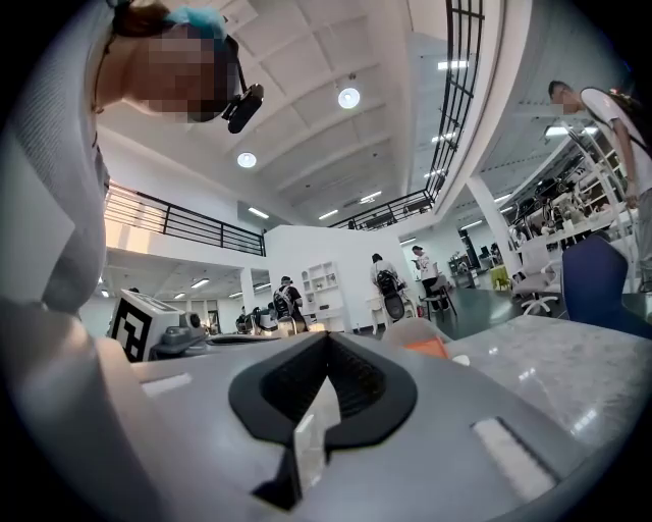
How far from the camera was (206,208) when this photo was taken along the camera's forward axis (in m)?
3.46

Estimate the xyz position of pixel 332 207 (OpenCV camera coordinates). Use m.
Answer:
(0.165, -2.664, 8.344)

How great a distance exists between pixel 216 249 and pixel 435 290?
492.2 cm

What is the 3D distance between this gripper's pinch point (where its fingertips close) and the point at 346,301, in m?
3.65

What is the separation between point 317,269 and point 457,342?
3644 millimetres

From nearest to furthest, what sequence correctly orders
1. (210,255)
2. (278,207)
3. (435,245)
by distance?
(210,255), (435,245), (278,207)

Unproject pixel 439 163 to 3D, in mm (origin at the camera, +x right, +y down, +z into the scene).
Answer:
(3028, -2527, 3338)

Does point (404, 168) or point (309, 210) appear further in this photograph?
point (309, 210)

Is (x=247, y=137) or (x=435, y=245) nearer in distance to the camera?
(x=247, y=137)

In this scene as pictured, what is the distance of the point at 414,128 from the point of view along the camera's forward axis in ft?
11.45

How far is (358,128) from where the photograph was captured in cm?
449.4

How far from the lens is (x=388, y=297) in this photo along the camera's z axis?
2340 mm

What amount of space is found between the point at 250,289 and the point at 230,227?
192.3cm

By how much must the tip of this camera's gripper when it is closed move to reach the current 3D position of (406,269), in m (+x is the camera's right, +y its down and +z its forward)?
(1.722, 0.266, 3.092)

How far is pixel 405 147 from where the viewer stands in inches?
172.95

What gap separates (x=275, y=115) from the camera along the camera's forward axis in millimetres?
3525

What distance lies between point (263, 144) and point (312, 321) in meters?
5.62

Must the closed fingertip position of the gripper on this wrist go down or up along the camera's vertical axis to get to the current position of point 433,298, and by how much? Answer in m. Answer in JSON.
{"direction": "down", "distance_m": 0.769}

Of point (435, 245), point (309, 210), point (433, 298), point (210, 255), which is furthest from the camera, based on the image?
point (309, 210)

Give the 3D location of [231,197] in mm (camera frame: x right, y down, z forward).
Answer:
(-3200, -1898, 4367)

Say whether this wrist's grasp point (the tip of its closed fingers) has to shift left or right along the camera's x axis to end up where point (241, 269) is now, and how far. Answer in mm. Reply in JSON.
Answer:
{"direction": "left", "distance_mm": 2406}

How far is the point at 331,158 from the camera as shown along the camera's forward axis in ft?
17.84

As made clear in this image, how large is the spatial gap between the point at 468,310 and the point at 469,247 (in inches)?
173.89

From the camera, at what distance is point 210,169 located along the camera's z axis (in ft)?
11.91

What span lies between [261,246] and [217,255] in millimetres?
1838

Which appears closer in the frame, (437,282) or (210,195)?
(437,282)

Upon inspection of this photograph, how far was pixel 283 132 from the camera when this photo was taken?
410.3cm
